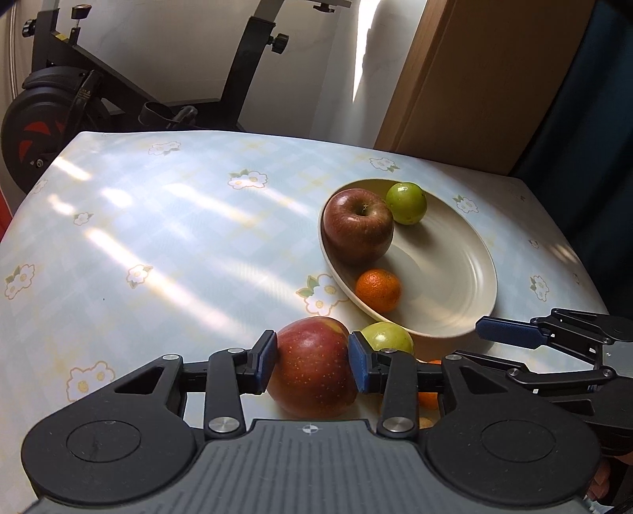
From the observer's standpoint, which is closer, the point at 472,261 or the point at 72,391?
the point at 72,391

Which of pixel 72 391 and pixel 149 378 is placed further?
pixel 72 391

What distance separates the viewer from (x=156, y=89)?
802 mm

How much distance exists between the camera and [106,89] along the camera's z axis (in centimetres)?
50.2

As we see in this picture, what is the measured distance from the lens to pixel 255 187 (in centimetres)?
30.5

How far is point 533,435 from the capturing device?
0.05m

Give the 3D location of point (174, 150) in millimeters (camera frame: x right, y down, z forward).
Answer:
(-173, -146, 324)

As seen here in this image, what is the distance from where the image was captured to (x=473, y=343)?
0.771 feet

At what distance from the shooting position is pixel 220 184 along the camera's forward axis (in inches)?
11.75

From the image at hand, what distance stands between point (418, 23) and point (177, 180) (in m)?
0.42

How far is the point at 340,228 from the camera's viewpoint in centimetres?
22.2

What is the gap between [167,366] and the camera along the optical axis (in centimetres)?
8.3

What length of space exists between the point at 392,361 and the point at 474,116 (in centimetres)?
49.2

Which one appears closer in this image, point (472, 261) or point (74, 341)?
point (74, 341)

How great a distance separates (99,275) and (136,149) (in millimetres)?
202

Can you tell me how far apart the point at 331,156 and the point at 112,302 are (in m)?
0.31

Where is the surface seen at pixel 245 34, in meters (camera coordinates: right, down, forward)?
(-0.143, -0.505, 0.485)
